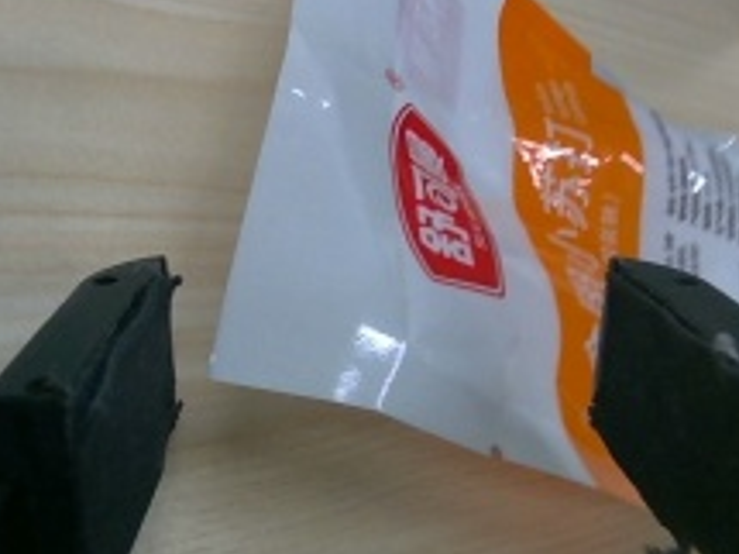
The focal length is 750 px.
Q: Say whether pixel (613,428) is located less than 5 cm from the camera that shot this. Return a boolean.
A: False
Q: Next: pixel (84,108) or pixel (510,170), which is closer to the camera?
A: pixel (84,108)
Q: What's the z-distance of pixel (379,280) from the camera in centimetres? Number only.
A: 11.3
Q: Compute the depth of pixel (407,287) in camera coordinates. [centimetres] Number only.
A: 11.6
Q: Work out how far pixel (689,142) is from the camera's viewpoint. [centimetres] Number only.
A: 19.6
